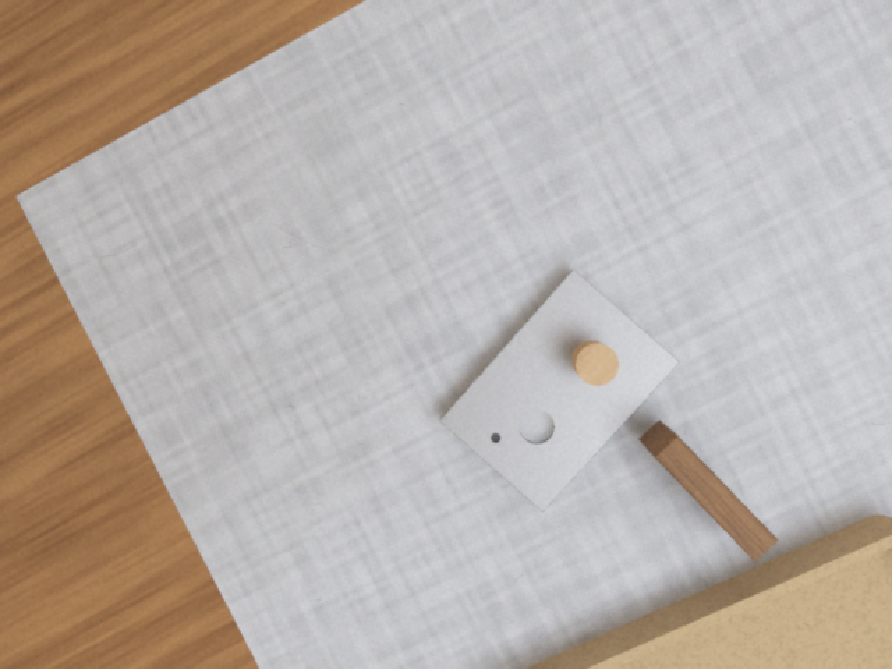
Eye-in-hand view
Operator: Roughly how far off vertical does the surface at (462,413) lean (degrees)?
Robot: About 90 degrees.
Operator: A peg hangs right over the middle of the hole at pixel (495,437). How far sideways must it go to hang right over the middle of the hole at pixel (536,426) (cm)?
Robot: About 2 cm.
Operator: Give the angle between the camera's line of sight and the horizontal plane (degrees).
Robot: About 84 degrees.
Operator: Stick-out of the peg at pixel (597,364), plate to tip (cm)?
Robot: About 2 cm.
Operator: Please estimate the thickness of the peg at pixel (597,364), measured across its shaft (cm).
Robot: About 2 cm.
